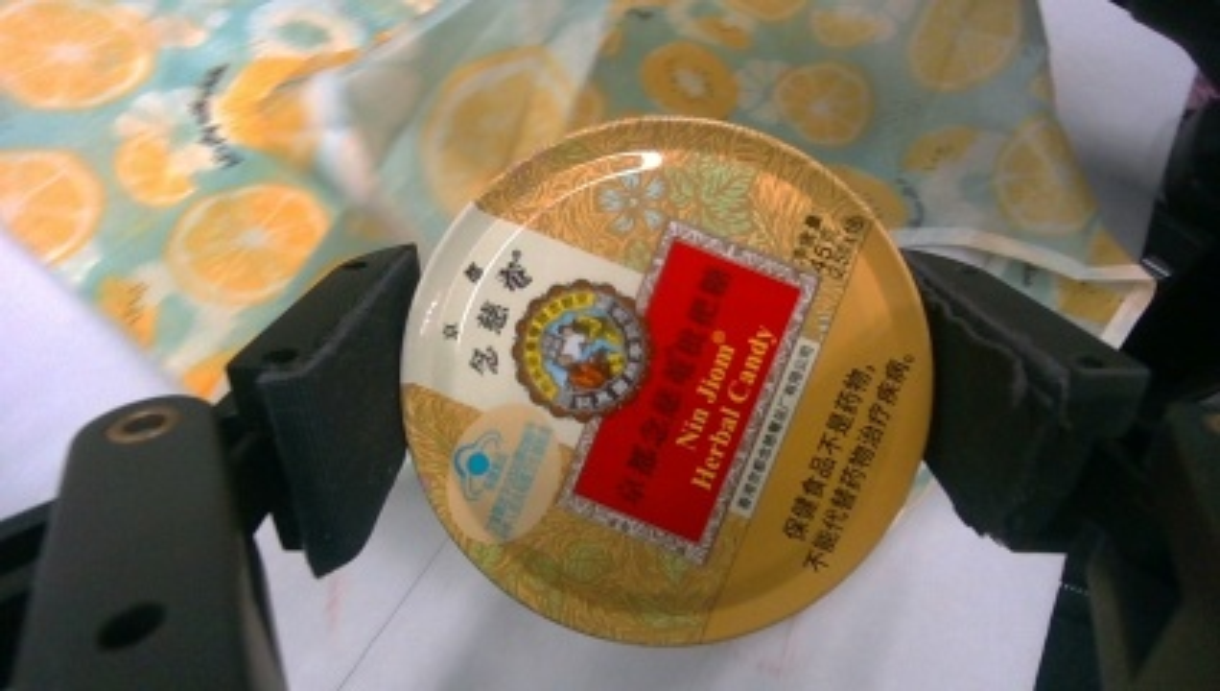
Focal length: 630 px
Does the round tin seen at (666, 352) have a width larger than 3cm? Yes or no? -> yes
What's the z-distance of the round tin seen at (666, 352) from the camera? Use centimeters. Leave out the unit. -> 7.6
